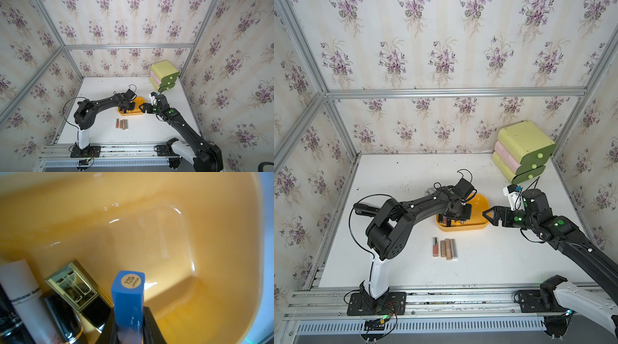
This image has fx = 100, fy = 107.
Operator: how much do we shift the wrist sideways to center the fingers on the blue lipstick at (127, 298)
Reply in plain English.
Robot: 0.5 centimeters left, approximately.
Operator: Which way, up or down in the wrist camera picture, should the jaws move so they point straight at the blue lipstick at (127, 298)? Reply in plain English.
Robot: Up, in the image.
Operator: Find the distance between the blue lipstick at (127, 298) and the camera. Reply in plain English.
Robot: Somewhere near 5.7 centimeters.
